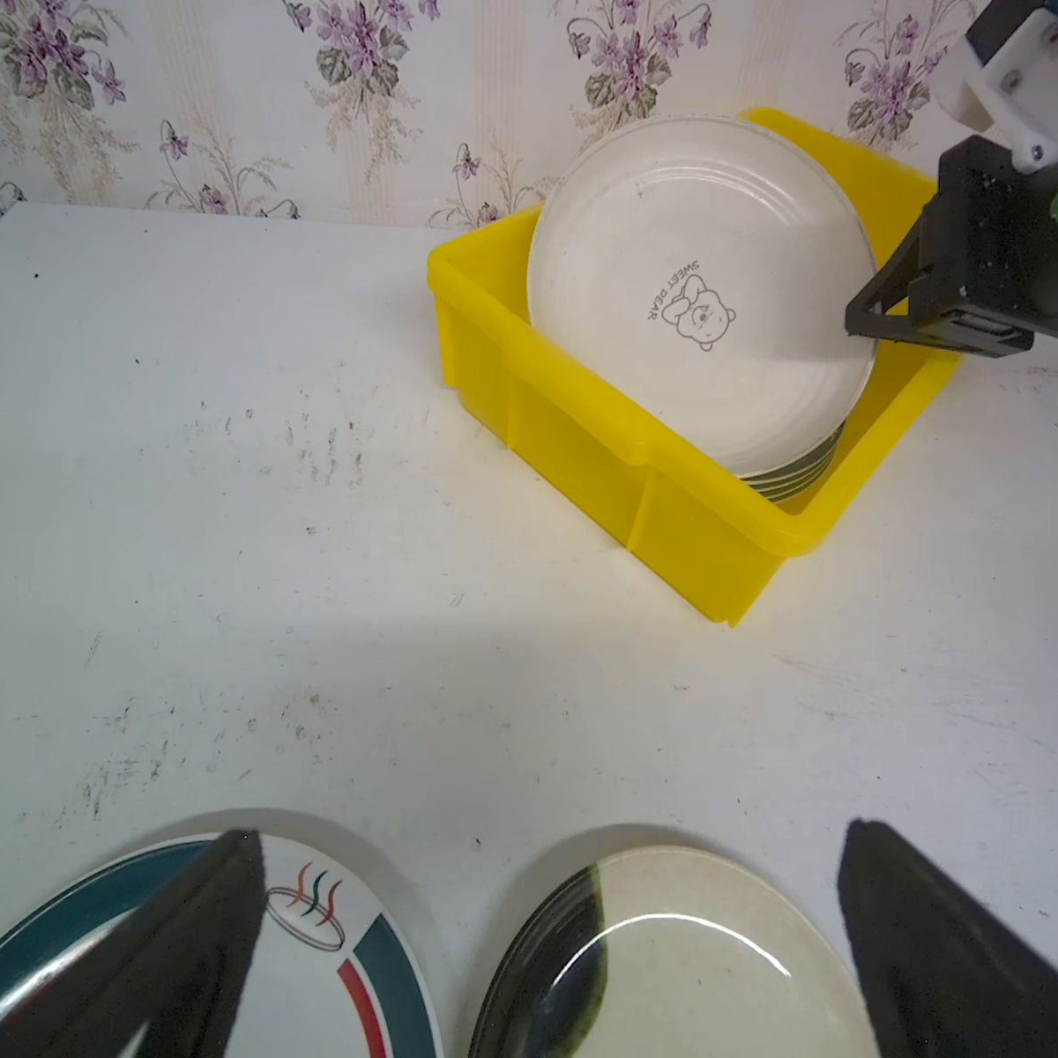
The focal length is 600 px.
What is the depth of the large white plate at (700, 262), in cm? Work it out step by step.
True span ≈ 20.4 cm
Edge pixels: (570, 167), (864, 382)
Apparent span = √((864 − 570)² + (382 − 167)²) = 364 px
Depth = focal length × true span ÷ apparent span = 600 × 20.4 ÷ 364 = 33.6 cm
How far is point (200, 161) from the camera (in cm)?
49.3
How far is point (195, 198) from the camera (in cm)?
50.9
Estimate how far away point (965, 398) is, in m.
0.456
